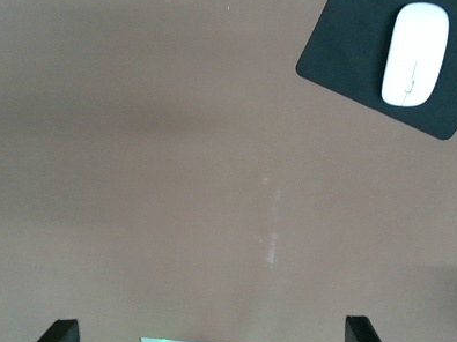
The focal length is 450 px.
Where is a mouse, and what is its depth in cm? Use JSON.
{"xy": [418, 46], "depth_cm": 47.8}
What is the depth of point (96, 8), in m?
0.494
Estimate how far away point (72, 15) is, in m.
0.498
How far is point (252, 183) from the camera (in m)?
0.575
